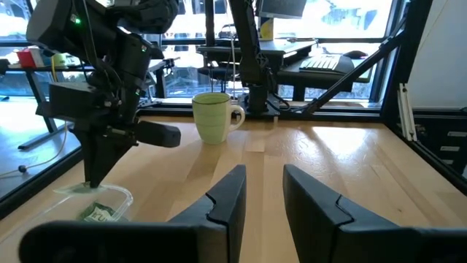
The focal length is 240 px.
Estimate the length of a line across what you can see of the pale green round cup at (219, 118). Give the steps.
Physical span ≈ 11.2 cm
Edges: (215, 93), (224, 140)
Span in pixels = √((224 − 215)² + (140 − 93)²) = 48 px
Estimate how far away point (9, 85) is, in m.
3.309
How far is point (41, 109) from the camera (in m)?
0.302
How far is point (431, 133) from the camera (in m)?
0.648
